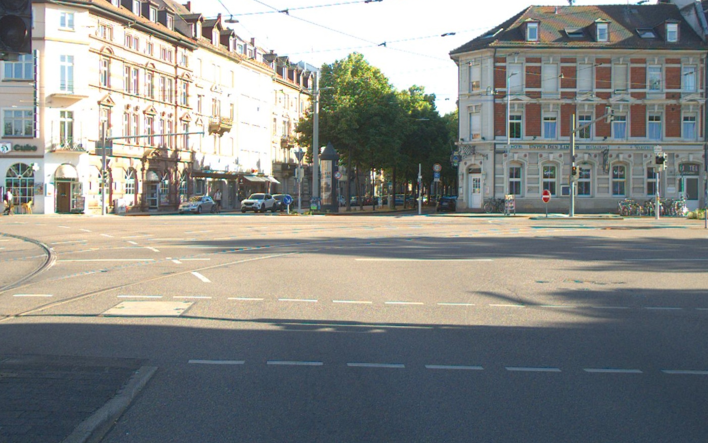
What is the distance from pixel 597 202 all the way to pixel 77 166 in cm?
3714

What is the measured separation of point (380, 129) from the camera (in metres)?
68.8

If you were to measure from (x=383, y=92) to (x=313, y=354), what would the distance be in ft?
207

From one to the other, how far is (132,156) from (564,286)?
2208 inches

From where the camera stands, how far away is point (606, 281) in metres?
13.9

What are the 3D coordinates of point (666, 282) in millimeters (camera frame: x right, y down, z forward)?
(5180, 948, 13775)

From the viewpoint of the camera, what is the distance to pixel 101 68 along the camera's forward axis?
59787mm

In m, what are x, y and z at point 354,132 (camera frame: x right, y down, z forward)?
(-0.03, -7.16, 68.52)

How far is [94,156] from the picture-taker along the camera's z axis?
194 feet

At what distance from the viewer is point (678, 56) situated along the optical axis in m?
58.8

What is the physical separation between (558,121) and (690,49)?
1041cm

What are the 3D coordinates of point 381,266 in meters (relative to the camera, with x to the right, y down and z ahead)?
(0.51, 0.80, 15.27)

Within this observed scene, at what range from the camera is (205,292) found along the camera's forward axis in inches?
442

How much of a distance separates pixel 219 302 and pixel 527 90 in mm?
50781

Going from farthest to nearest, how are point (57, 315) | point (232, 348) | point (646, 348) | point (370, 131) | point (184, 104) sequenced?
point (184, 104)
point (370, 131)
point (57, 315)
point (646, 348)
point (232, 348)

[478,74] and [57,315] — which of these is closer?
[57,315]

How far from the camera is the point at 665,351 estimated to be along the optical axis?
26.3 feet

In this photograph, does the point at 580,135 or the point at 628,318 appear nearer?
the point at 628,318

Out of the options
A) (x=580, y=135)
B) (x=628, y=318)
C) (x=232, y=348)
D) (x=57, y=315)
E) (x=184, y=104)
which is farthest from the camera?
(x=184, y=104)

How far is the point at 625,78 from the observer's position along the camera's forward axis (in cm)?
5871

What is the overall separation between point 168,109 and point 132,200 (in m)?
9.62

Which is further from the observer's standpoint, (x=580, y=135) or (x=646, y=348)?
(x=580, y=135)

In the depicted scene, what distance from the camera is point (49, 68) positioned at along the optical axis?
56.0 meters
